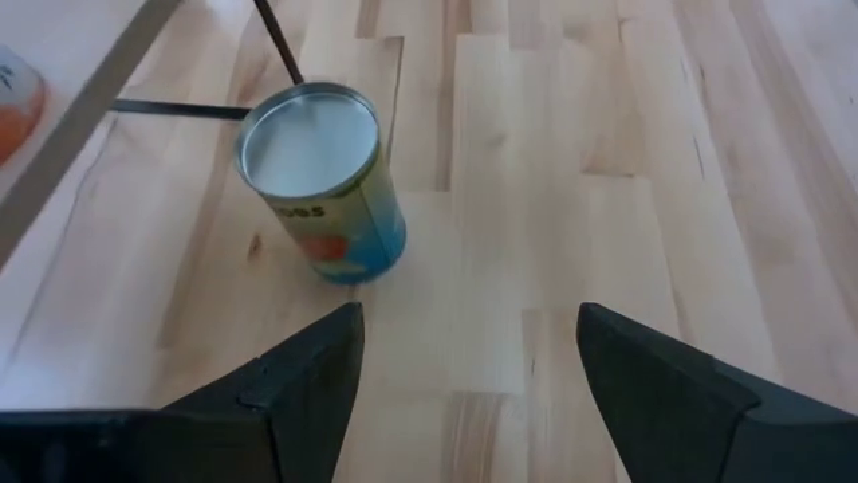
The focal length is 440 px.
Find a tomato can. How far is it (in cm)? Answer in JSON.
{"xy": [322, 181], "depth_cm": 18.9}
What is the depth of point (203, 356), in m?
0.256
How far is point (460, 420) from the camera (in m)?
0.230
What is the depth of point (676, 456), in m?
0.070
